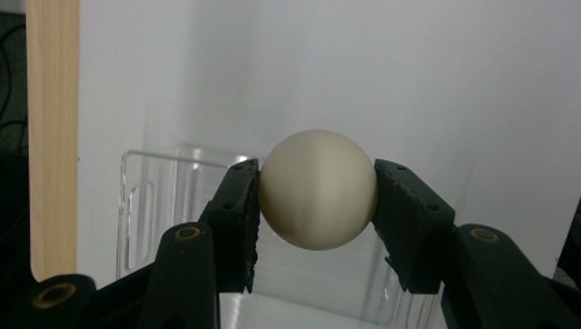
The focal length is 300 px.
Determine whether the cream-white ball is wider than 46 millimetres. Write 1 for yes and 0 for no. 0
